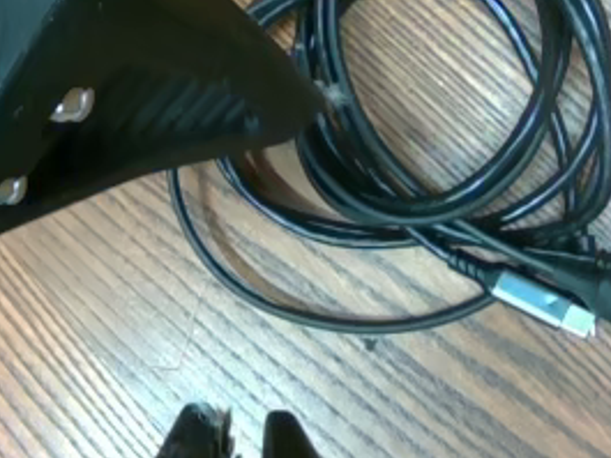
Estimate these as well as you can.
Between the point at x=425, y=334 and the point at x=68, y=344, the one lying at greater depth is the point at x=68, y=344.
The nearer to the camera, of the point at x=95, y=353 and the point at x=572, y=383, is the point at x=572, y=383.
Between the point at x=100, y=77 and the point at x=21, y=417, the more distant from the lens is the point at x=21, y=417.
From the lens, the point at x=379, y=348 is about 10.1 in away.
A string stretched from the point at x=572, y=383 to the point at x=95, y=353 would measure 6.8 in.
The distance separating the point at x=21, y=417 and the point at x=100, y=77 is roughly 9.7 in.
